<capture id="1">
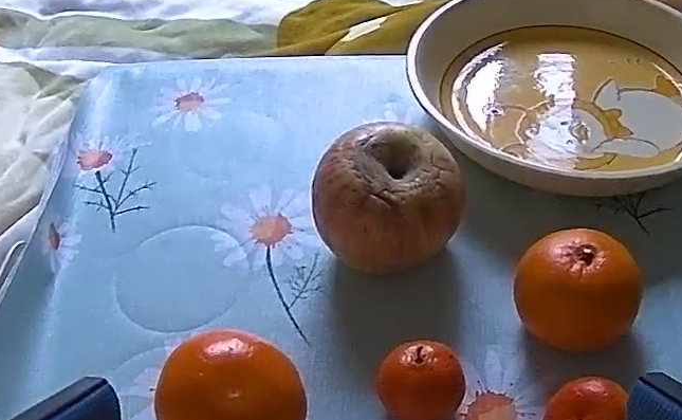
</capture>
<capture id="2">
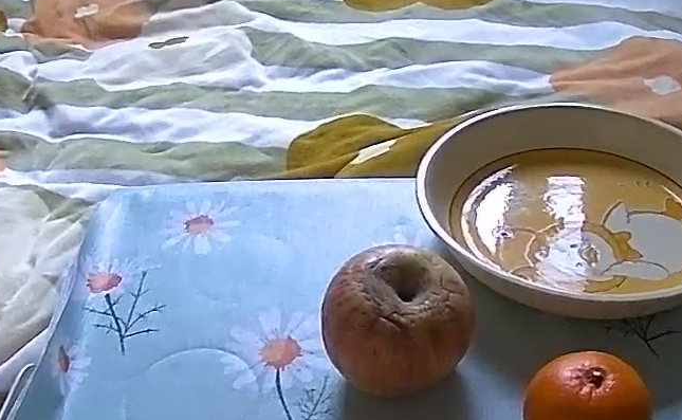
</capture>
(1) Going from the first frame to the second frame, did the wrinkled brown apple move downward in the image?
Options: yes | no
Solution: yes
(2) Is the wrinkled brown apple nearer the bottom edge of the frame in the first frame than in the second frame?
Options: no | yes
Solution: no
